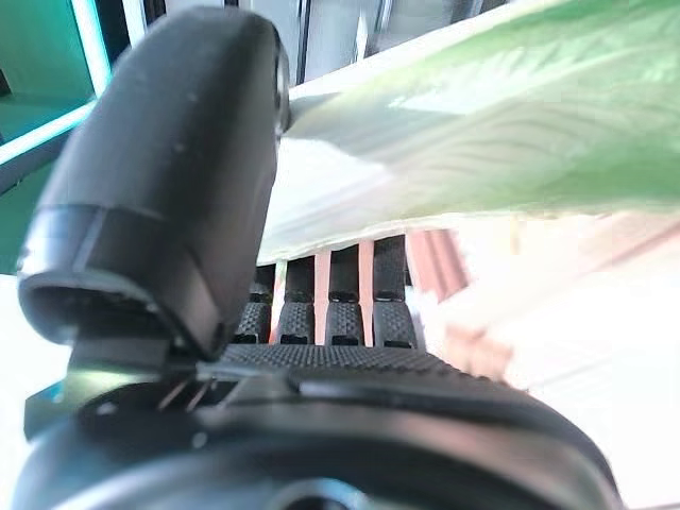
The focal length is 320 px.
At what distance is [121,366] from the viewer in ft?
0.172

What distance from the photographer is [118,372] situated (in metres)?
0.053
